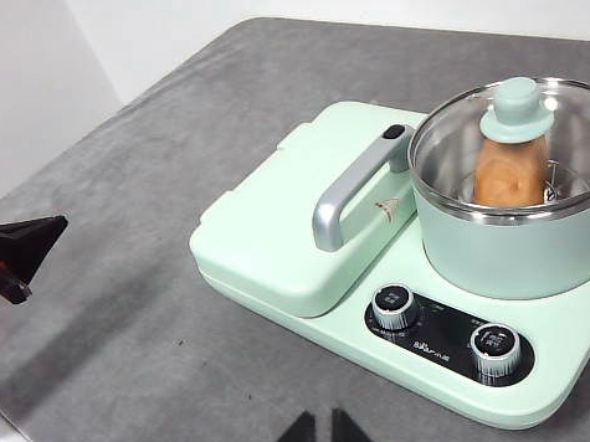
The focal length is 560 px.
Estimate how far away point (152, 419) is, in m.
0.505
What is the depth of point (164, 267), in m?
0.639
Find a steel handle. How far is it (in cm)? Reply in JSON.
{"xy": [389, 148], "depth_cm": 47.2}
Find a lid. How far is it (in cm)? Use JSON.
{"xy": [254, 247], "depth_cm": 48.9}
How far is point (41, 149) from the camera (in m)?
1.492
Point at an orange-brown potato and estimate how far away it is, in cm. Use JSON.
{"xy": [511, 170], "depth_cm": 40.1}
